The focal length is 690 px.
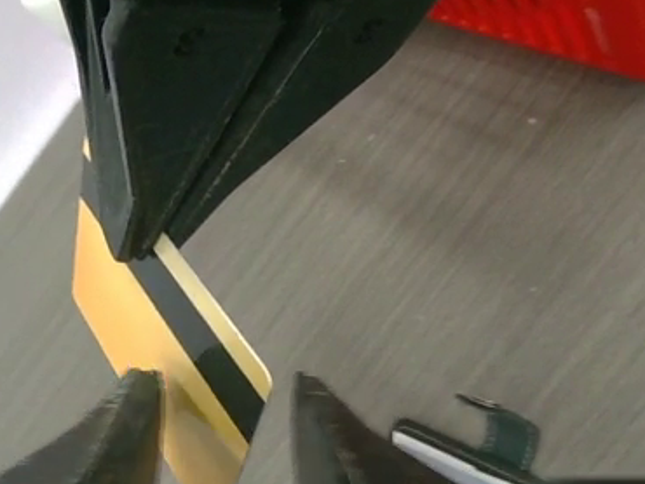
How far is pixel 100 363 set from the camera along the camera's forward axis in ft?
1.46

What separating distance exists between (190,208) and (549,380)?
0.21 m

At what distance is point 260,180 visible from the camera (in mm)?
443

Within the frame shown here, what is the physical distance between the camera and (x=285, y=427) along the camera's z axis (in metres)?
0.34

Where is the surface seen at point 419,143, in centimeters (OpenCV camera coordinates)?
(5.1, -5.3, 38.8)

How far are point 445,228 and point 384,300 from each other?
0.05 meters

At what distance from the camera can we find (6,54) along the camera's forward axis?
0.61 metres

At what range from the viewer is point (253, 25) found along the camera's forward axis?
9.4cm

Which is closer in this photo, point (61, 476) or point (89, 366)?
point (61, 476)

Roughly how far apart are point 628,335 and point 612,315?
0.01 m

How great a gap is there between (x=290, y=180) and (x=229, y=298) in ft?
0.27

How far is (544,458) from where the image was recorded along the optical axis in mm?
277

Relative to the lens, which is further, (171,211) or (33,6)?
(33,6)

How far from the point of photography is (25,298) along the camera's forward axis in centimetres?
52.6

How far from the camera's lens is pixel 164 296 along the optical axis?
0.464 ft

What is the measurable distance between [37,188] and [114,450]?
554 millimetres

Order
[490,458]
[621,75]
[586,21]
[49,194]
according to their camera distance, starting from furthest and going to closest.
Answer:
[49,194] > [621,75] > [586,21] > [490,458]

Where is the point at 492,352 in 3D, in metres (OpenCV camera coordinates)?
(0.074, 0.049, 0.310)

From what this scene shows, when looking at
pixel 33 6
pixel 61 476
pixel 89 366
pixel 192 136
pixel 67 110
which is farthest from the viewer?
pixel 67 110

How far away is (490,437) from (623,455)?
50mm

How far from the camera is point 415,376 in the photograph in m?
0.32

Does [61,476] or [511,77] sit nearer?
[61,476]

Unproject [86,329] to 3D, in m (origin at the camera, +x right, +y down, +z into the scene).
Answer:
(-0.167, 0.062, 0.468)
